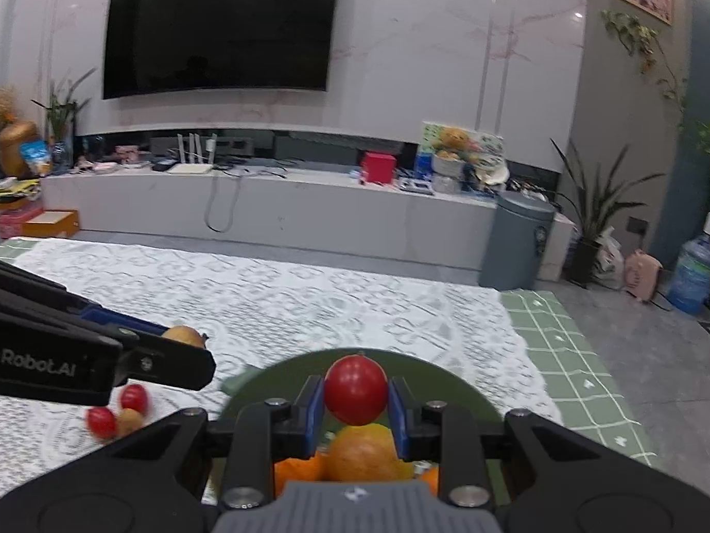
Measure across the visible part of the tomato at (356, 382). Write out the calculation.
Real size ≈ 2.8 cm
Edges: (356, 354), (356, 425)
Apparent size = 425 − 354 = 71 px
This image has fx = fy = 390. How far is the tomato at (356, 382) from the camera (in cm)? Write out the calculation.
Distance = focal length × real size ÷ apparent size = 390 × 2.8 ÷ 71 = 15.4 cm
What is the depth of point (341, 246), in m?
1.672
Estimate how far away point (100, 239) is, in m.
1.597
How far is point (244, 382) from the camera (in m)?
0.254
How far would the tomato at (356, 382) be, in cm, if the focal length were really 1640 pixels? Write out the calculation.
Distance = focal length × real size ÷ apparent size = 1640 × 2.8 ÷ 71 = 64.7 cm
